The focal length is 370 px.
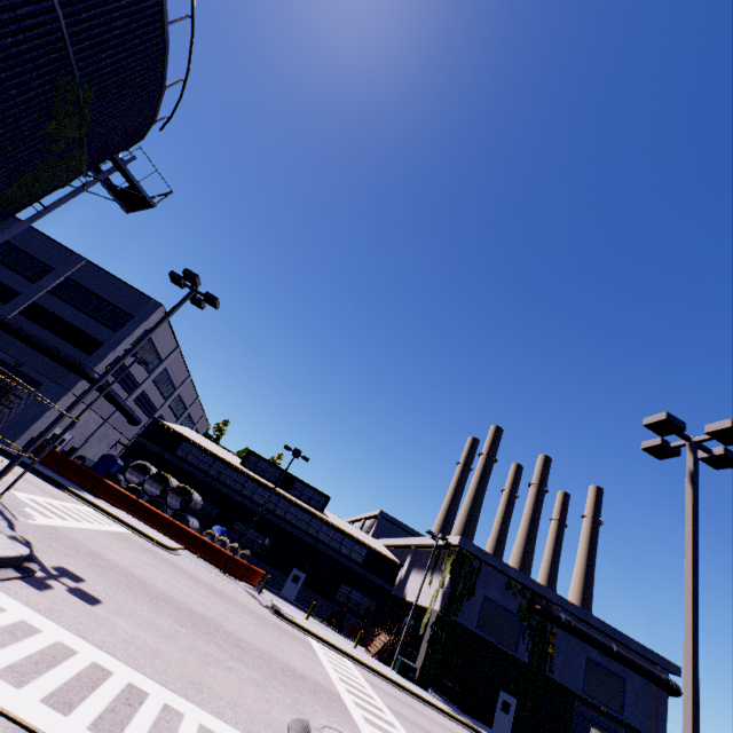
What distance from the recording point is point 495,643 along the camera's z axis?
2877cm

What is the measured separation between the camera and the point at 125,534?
19891 millimetres

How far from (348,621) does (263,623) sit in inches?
822

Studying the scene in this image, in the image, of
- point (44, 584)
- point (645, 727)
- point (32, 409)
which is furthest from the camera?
point (645, 727)

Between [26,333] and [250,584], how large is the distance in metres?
25.6

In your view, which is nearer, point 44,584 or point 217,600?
point 44,584

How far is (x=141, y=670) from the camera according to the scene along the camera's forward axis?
22.7ft

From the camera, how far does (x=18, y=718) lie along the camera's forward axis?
4258mm

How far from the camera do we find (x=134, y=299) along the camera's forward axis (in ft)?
108

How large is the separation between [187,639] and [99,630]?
124 inches

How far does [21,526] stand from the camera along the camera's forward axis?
10695mm

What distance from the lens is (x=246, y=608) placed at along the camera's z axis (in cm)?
1917

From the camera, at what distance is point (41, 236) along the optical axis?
33.1 meters

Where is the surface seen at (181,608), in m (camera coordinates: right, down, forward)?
(-6.23, 8.16, 12.34)

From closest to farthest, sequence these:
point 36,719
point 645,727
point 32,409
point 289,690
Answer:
point 36,719, point 289,690, point 32,409, point 645,727

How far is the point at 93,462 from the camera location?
33.7 meters

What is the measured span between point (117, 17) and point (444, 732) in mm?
29093

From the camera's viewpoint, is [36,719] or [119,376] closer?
[36,719]

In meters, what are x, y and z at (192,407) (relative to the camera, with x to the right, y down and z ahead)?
(-25.61, 6.00, 54.09)

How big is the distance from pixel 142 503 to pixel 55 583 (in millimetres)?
21346

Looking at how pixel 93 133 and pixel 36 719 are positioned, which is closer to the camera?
pixel 36 719

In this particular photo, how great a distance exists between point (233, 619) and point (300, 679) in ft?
14.4

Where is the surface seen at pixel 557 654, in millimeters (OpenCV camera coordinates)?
(15406, 23271, 29609)
